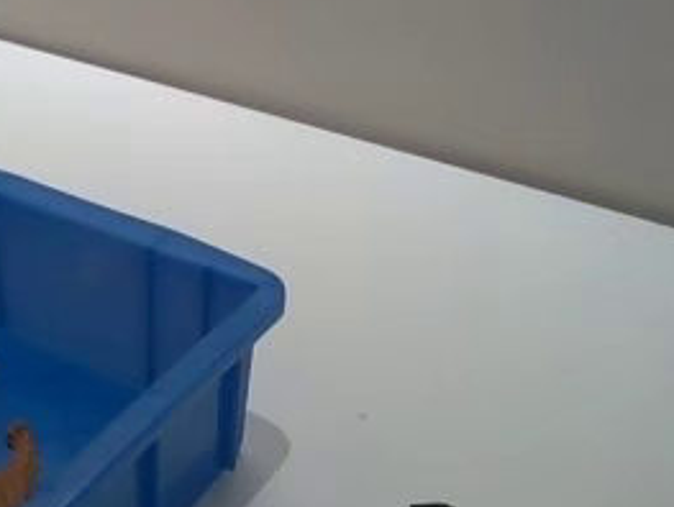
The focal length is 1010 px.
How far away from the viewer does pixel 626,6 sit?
20.4 inches.
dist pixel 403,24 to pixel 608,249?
6.4 inches.
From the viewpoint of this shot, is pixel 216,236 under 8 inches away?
Nope.
